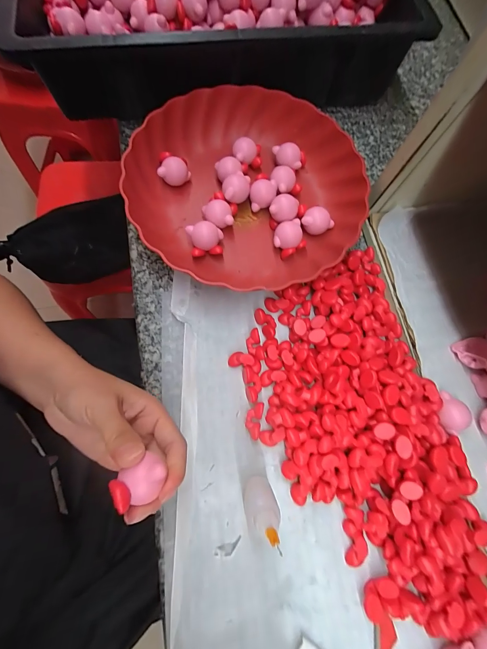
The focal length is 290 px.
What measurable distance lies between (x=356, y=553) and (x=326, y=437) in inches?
3.70

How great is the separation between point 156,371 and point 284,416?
0.403 feet

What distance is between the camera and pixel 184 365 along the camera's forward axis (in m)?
0.273

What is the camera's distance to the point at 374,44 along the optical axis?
30.0 cm

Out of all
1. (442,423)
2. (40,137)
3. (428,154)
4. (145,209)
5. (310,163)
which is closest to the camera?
(428,154)

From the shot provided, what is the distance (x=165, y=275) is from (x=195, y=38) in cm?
22.5

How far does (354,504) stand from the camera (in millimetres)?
251

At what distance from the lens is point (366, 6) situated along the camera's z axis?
35.3 centimetres

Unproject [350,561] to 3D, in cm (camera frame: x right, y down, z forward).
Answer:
(8.6, 19.0, 24.5)

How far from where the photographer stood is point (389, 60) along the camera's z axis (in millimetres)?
326

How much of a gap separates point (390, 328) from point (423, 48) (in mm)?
475

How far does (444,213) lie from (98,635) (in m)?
0.558

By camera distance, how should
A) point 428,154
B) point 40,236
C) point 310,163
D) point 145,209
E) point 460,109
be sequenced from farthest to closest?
point 40,236
point 310,163
point 145,209
point 428,154
point 460,109

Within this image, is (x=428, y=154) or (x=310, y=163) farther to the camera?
(x=310, y=163)

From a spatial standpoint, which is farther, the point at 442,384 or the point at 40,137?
the point at 40,137

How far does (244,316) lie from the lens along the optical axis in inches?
11.64

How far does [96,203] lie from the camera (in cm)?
50.5

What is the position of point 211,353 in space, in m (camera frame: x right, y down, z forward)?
(-0.031, 0.027, 0.281)

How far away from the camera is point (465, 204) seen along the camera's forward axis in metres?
0.310

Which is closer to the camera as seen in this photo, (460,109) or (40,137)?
(460,109)

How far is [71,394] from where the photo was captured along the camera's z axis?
206 millimetres

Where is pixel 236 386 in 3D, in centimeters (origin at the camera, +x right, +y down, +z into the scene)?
(-0.7, 5.7, 27.6)

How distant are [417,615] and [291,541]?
0.341ft
